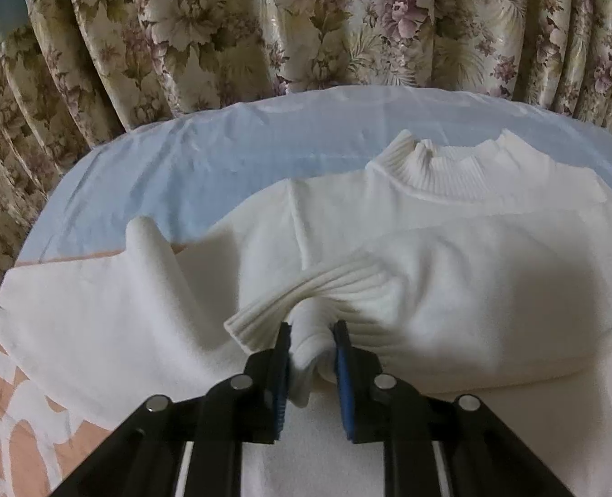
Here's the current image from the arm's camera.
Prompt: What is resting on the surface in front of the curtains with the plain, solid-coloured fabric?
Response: The curtains are not plain but have a floral pattern, and a white garment rests on the surface in front of them.

Prompt: The white knit sweater at [424, 240] is less than 35cm from camera, true? Answer yes or no.
Response: yes

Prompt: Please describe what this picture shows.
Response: The picture shows a black two-fingered gripper pinching part of a white, long-sleeved garment with a ribbed collar, which is laid out on a partly blue surface in front of floral curtains.

Prompt: Quick one: depth of the spot at pixel [243, 426]? Answer in cm.
Response: 6.4

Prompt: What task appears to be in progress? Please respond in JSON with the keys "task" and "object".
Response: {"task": "folding or arranging a garment", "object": "white long-sleeved top"}

Prompt: Could you estimate how far the spot at pixel [170, 290] is from the camera? Answer in cm.
Response: 13.1

Prompt: So is the spot at pixel [98, 276] further from the camera than 30cm, would you say? Answer yes or no.
Response: no

